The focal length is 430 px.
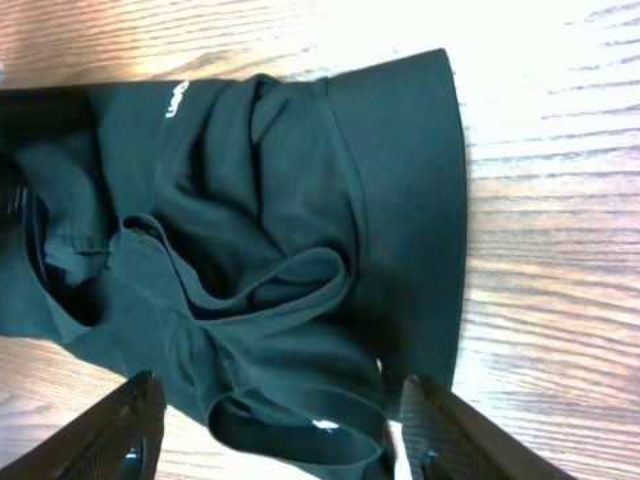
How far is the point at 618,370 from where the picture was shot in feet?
0.758

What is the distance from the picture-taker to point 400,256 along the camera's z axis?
0.790 ft

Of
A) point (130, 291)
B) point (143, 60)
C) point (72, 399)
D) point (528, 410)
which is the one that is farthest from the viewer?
point (72, 399)

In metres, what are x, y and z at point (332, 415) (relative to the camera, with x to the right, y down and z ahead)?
(0.006, 0.086, 0.212)

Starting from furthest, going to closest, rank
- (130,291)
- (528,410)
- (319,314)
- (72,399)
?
(72,399) → (130,291) → (528,410) → (319,314)

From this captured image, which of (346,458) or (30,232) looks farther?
(30,232)

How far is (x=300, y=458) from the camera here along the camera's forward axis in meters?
0.252

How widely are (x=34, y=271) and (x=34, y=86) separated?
14.0cm

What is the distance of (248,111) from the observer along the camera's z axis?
227 millimetres

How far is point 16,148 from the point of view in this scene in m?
0.263

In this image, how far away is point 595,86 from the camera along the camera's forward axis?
0.683ft

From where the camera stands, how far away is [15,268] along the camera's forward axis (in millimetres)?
292

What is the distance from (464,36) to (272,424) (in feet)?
0.799

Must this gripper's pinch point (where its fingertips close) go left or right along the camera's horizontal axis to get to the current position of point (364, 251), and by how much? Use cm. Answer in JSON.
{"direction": "right", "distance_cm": 3.3}

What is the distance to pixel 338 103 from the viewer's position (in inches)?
8.55

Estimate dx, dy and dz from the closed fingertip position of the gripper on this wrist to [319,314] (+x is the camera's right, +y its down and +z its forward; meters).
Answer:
(0.008, 0.004, 0.132)

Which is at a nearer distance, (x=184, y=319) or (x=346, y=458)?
(x=346, y=458)

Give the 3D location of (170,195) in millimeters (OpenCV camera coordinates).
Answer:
(-80, -24, 223)

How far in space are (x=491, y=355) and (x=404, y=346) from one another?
4.7 cm

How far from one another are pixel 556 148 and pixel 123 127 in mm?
256

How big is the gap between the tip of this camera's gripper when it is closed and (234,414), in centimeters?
20.0

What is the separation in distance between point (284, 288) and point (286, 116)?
0.091m

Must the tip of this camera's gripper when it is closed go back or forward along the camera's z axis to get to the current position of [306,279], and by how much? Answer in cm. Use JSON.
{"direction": "forward", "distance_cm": 12.8}

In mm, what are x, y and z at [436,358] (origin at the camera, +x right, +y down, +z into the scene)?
(64, 66, 247)

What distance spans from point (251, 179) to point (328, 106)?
58 mm

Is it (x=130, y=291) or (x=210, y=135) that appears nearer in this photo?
(x=210, y=135)

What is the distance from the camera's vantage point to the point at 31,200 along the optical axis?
270 millimetres
